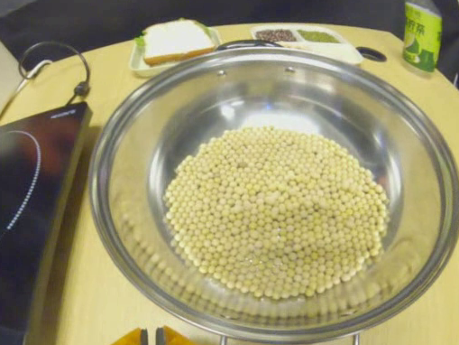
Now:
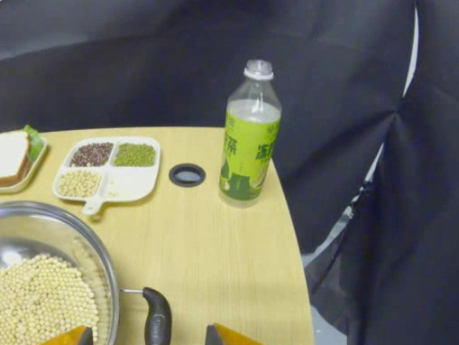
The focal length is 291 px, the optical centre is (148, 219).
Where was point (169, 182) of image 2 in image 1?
[362, 57]
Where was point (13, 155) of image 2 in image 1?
[195, 39]
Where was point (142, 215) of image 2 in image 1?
hidden
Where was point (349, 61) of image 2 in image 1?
out of view
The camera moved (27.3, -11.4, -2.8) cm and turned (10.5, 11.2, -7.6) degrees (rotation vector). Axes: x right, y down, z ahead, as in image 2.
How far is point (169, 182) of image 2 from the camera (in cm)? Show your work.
Same point in image 1: (362, 57)
Lens distortion: too large to triangulate
Depth by eye ≈ 42.9 cm
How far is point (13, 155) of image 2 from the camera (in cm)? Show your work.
Same point in image 1: (195, 39)
Lens distortion: too large to triangulate
Depth by eye ≈ 46.7 cm
